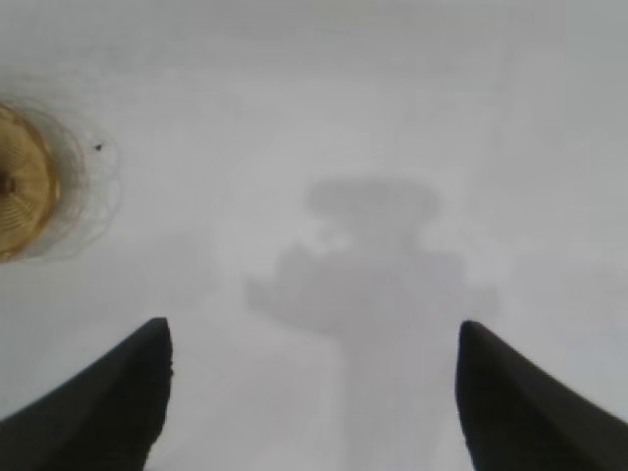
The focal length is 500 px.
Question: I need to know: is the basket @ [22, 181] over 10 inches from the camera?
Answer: yep

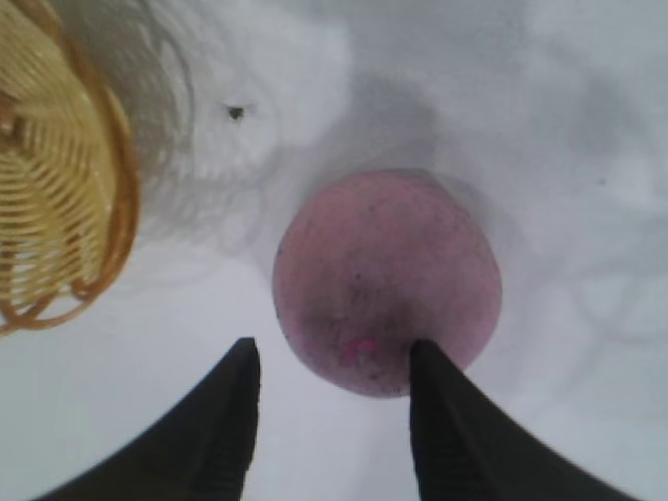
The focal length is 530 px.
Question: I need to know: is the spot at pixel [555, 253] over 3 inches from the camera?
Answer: yep

